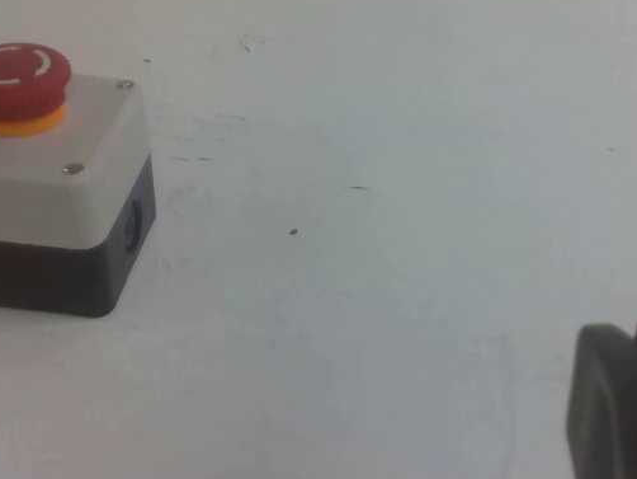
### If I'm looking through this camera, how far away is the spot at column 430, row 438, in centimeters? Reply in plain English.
The depth is 26.0 centimetres.

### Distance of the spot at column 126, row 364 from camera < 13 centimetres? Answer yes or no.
No.

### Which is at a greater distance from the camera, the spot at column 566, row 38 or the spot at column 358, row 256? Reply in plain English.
The spot at column 566, row 38, I'd say.

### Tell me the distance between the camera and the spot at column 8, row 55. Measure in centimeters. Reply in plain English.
Roughly 27.6 centimetres from the viewpoint.

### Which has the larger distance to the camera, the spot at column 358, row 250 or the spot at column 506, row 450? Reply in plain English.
The spot at column 358, row 250 sits farther back.

